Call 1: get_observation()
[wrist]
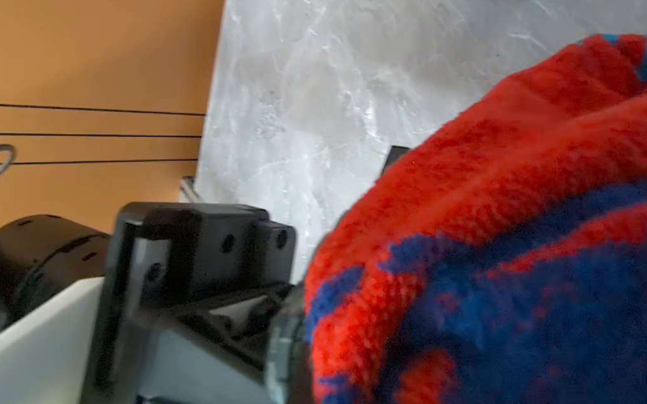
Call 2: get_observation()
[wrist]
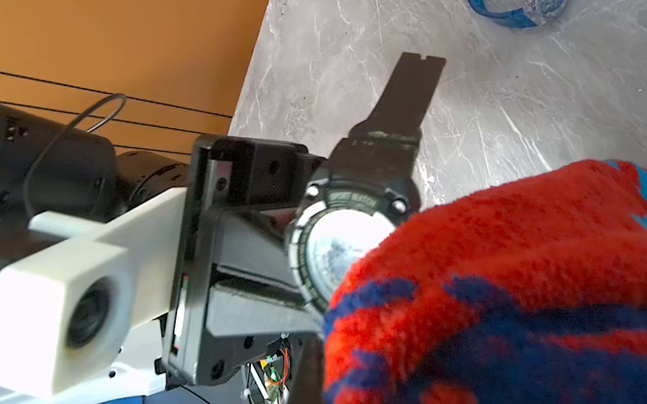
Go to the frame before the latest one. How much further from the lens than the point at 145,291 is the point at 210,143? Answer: 0.486 m.
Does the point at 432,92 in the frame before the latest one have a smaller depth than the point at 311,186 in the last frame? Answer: Nope.
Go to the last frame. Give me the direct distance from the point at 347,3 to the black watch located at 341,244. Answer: 0.428 m.
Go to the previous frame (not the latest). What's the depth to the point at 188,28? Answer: 0.618 m.
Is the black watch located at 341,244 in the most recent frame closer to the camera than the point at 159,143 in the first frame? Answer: Yep.
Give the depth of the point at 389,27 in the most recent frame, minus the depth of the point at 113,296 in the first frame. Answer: 0.296 m.
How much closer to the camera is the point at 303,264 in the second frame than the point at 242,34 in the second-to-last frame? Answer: 0.389 m.
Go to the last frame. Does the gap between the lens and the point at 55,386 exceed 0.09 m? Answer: Yep.
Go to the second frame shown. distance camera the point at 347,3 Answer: 0.502 m.
